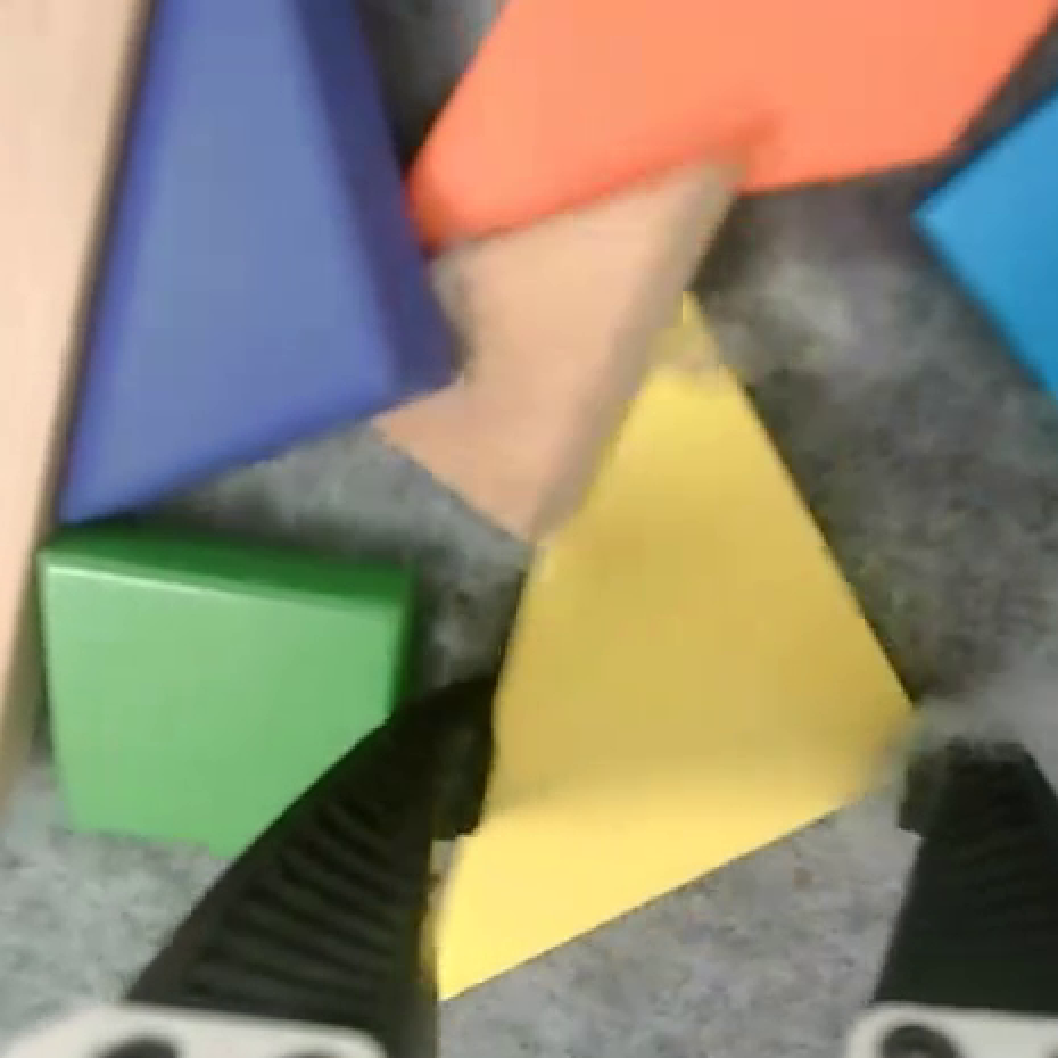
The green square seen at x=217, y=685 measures 35mm across.
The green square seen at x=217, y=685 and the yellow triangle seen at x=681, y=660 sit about 49mm from each other.
